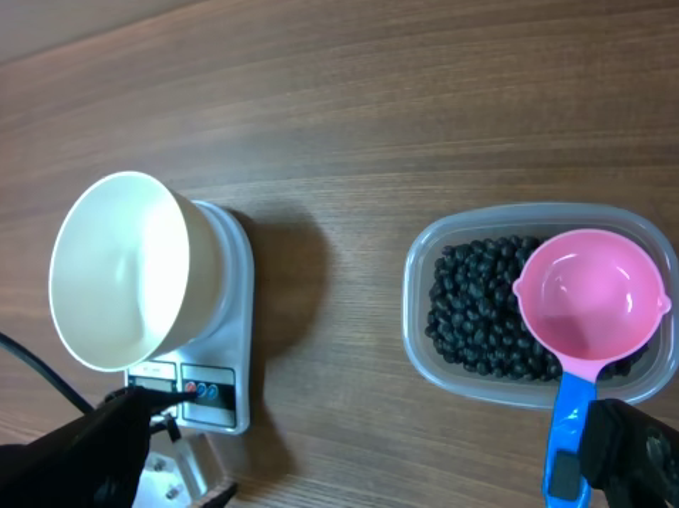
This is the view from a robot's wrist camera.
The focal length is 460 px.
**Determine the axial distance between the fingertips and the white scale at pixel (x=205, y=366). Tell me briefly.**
The white scale: 27.4 centimetres.

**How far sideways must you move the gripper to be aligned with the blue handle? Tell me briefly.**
It comes to 11.2 centimetres to the right.

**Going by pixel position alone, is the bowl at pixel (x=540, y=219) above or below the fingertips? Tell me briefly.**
In the 2D image, the bowl at pixel (x=540, y=219) is above the fingertips.

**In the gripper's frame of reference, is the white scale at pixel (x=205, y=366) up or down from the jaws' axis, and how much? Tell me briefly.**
It's 20.6 centimetres down in the gripper's frame.

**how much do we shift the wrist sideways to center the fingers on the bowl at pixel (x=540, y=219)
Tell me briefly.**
Maybe 10.3 centimetres to the right.

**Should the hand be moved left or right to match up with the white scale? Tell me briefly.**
Left, as far as I can tell.

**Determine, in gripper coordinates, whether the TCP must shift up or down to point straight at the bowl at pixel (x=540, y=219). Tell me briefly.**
Move down.

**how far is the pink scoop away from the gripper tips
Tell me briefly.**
About 22.3 centimetres.

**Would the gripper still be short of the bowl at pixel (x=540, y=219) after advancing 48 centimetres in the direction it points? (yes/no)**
no

